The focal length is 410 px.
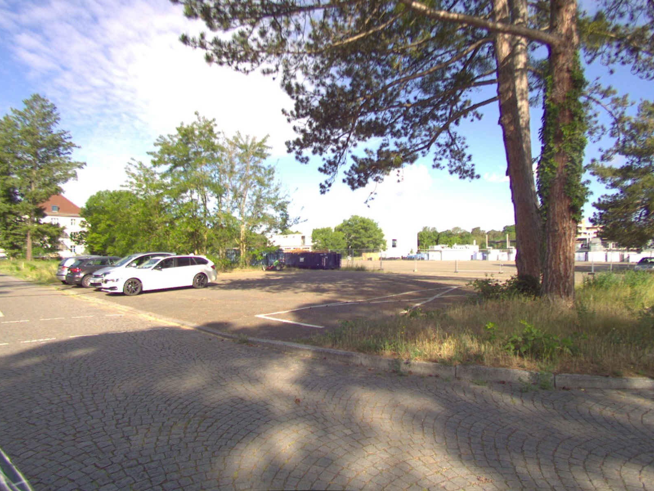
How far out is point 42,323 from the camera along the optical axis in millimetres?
8791

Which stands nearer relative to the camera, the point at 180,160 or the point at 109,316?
the point at 109,316

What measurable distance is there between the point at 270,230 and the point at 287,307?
19.4 metres

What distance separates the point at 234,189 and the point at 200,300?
20.0 metres

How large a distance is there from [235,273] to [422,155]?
17211mm

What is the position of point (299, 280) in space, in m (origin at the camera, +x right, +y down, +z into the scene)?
(-1.38, 1.69, 20.12)

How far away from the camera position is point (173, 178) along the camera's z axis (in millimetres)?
24404

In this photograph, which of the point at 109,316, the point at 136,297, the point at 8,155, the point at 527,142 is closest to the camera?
the point at 109,316

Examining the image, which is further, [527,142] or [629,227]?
[629,227]

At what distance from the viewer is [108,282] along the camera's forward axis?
48.8 feet

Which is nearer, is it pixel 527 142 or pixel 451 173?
pixel 527 142

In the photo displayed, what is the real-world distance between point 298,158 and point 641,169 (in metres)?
40.8

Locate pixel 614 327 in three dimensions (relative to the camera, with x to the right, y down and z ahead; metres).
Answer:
(4.72, 1.31, 6.92)

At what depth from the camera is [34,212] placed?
71322 millimetres

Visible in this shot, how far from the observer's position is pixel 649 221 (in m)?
39.2

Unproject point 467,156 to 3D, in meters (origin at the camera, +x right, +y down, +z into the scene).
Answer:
(5.49, -3.36, 16.20)

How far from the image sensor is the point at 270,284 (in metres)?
18.1

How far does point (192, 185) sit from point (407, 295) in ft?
52.4

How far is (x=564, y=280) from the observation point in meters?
9.34

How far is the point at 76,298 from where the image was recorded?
49.0ft

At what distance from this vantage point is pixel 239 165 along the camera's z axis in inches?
1082

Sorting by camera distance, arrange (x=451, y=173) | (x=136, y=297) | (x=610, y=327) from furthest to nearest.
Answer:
(x=451, y=173) > (x=136, y=297) > (x=610, y=327)

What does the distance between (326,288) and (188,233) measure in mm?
14456
